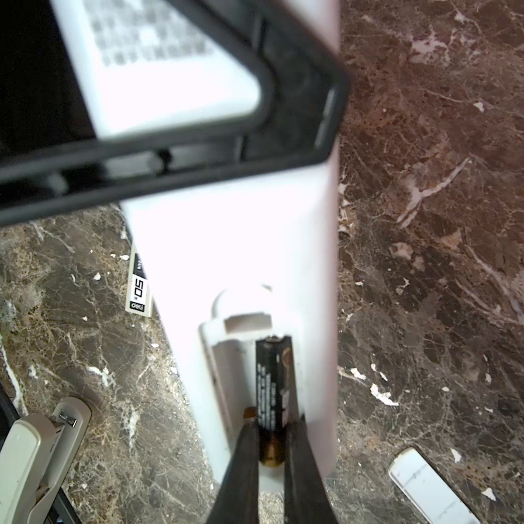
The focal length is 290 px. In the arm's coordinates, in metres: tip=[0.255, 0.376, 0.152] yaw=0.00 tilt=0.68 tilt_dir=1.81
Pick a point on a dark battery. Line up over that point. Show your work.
Dark battery: at (274, 350)
Going straight down, the gripper lands at: (298, 376)
Offset right in the image ≈ 0.006 m, after correcting for the viewing angle (in raw pixels, the point is left of the landing spot)
Offset up in the image ≈ 0.027 m
Image right, in the arm's axes = (cos(yaw), sin(yaw)) = (cos(0.00), sin(0.00)) = (1.000, 0.000)
Image up, in the arm's axes = (-sin(yaw), cos(yaw)) = (0.000, 1.000)
Move = offset right * image right + offset up * image up = 0.006 * (1.000, 0.000) + 0.027 * (0.000, 1.000) = (0.006, 0.027) m
New position = tip + move = (0.255, 0.376) + (0.006, 0.027) = (0.261, 0.403) m
Distance to move = sqrt(0.006^2 + 0.027^2) = 0.028 m
Lined up already (within 0.02 m)? 0.028 >= 0.02, so no
